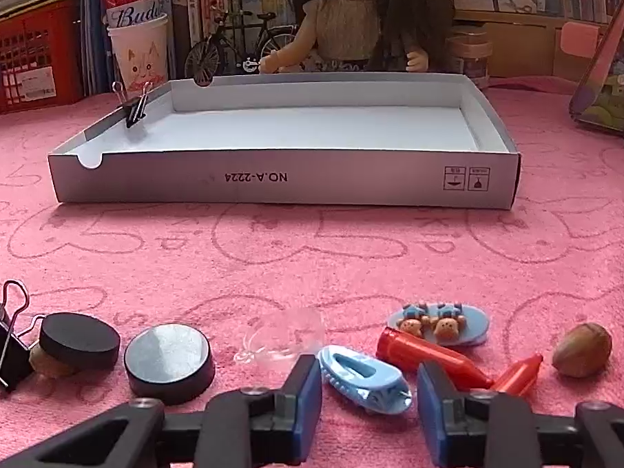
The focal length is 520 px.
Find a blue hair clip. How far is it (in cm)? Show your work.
Position in the image: (365, 380)
Edges: (354, 402), (373, 357)
Size in the image = √((373 − 354)² + (402 − 357)²) = 49 px
Real size ≈ 1.6 cm
Distance from the camera = focal length × real size / size in the image = 520 × 1.6 / 49 = 17.0 cm
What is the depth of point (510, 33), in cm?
58.2
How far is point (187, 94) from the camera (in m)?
0.493
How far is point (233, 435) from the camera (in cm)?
7.8
